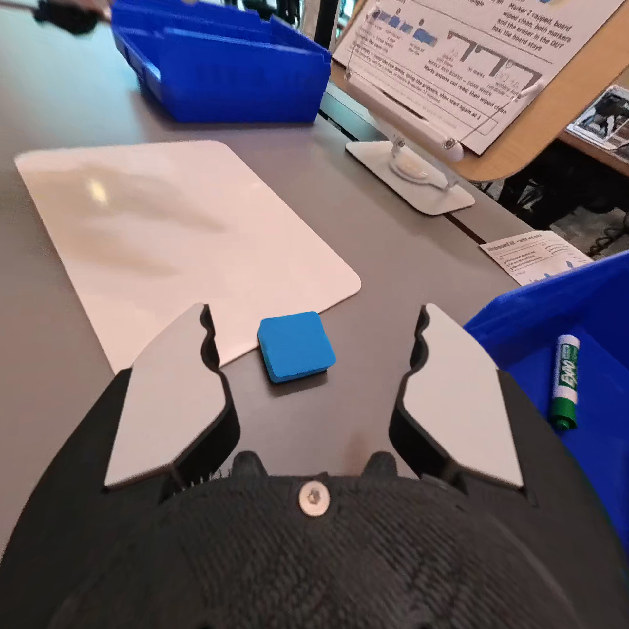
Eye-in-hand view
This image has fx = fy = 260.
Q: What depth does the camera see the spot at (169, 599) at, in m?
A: Roughly 0.039 m.
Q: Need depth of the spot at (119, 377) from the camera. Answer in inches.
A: Roughly 3.2 in.
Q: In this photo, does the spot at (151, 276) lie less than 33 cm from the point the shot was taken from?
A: yes
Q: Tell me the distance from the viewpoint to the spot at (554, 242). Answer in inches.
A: About 18.5 in.
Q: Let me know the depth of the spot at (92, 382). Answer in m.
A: Its depth is about 0.171 m.
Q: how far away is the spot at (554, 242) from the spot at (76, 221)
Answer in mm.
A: approx 687 mm
